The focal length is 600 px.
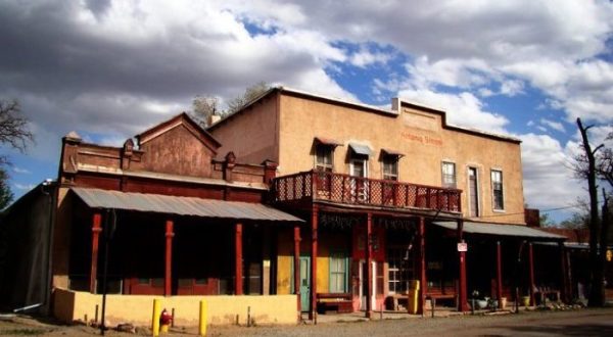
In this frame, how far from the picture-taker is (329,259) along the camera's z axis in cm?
2159

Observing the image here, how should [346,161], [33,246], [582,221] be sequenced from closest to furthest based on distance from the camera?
1. [33,246]
2. [346,161]
3. [582,221]

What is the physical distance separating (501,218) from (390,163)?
7.36m

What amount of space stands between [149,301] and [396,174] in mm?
12014

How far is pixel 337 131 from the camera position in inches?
884

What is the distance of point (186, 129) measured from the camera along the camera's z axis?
19.2 metres

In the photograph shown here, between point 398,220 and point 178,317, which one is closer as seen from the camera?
point 178,317

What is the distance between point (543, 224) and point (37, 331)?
69.7m

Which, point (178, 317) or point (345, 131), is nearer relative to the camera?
point (178, 317)

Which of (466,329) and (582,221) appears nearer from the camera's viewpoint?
(466,329)

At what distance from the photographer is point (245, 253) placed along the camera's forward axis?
19.5 m

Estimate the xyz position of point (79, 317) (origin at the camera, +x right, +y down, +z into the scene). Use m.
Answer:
(-5.36, 3.51, 14.14)

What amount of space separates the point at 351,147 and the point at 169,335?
35.9 ft

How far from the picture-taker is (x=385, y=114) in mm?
23922

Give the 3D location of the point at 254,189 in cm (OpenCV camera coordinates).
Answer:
(-172, 70, 1998)

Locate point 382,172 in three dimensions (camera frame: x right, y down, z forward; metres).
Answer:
(2.97, 0.14, 23.36)

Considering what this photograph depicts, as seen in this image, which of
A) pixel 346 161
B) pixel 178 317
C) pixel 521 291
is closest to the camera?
pixel 178 317

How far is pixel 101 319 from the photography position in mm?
13703

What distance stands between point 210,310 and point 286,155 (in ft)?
22.7

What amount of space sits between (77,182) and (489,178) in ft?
60.0

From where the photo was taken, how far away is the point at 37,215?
1856 centimetres

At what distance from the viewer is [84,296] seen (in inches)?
561

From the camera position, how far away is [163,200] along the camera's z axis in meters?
17.3
